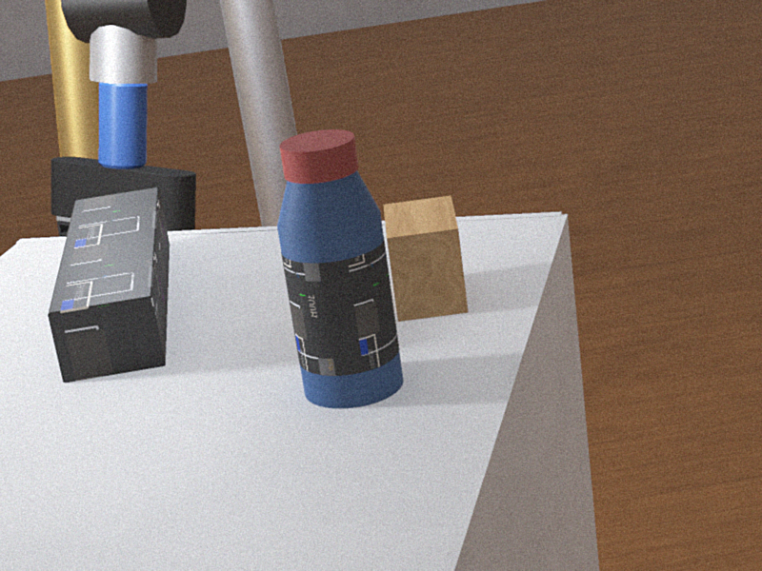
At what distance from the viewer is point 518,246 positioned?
763 millimetres

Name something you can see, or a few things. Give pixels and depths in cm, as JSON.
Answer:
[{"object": "block", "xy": [425, 258], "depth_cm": 67.9}]

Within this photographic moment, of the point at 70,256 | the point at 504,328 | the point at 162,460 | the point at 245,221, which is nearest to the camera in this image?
the point at 162,460

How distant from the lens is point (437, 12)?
4.246m

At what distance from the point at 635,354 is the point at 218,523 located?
1.486 meters

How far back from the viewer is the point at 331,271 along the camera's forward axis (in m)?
0.589

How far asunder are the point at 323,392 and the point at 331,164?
96mm

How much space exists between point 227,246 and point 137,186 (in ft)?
1.475

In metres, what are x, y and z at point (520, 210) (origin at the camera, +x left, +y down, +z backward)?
(-0.241, -0.129, -2.571)

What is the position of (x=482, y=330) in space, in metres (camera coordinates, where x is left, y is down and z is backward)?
(-0.045, 0.020, -0.668)

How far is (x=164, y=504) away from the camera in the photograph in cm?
55.5

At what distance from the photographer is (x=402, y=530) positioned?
0.515 meters

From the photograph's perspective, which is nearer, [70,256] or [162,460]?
[162,460]

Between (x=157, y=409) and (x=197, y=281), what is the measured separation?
15.3 centimetres

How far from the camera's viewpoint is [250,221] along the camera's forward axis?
8.901ft

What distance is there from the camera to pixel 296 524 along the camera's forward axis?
1.732 feet

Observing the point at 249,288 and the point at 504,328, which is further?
the point at 249,288

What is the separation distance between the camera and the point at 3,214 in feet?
9.709
